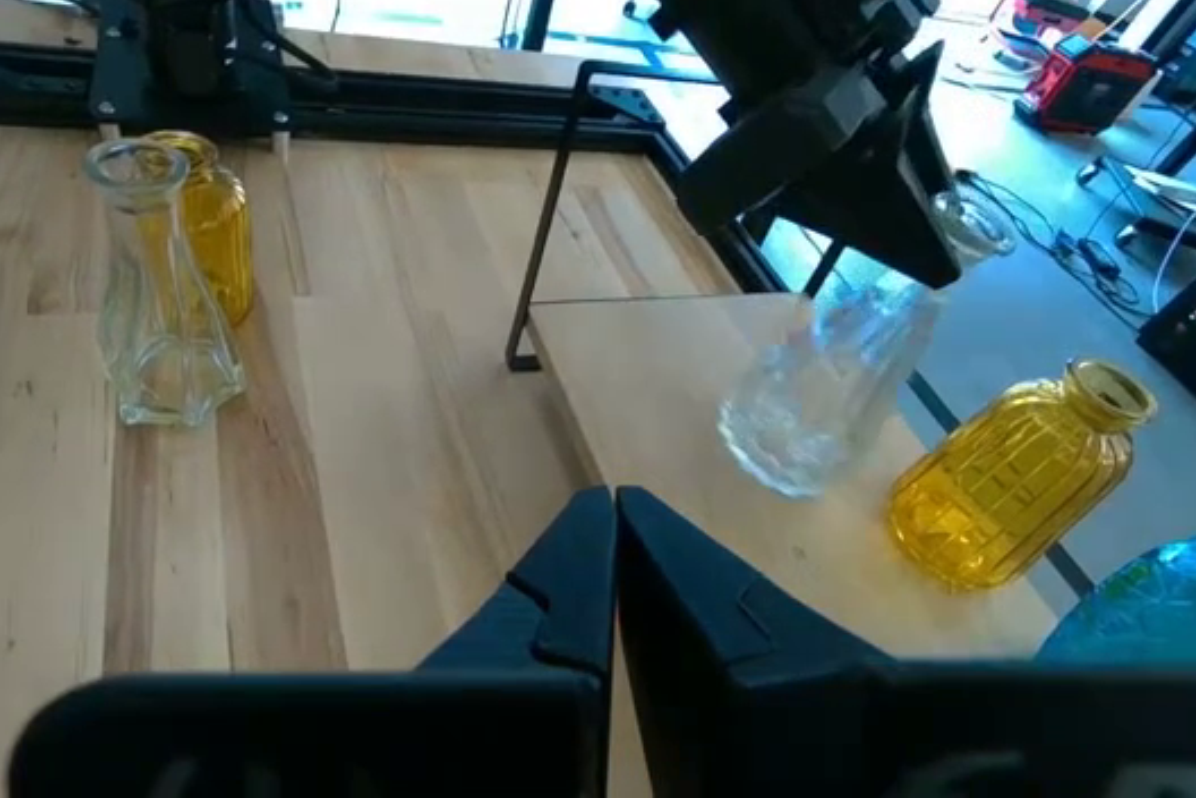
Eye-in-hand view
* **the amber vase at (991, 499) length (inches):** 5
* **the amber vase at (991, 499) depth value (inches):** 13
